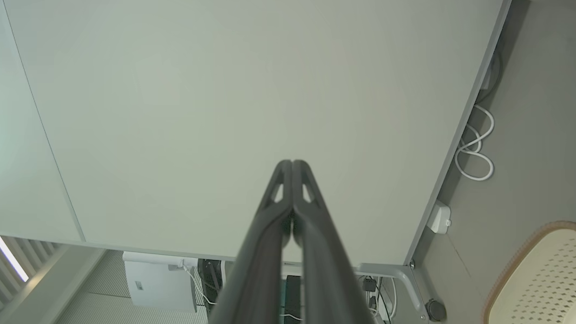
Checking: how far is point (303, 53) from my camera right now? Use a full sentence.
From the lens, point (303, 53) is about 617 mm away.

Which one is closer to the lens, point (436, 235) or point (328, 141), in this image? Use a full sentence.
Of point (328, 141) and point (436, 235), the one nearer the lens is point (328, 141).

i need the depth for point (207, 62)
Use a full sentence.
The estimated depth of point (207, 62) from the camera is 635 mm.

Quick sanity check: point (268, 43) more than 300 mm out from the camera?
Yes

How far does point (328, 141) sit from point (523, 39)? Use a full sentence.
As the crow flies, point (523, 39) to point (328, 141) is 520 mm.

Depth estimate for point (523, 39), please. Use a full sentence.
Measured from the camera, point (523, 39) is 574 mm away.

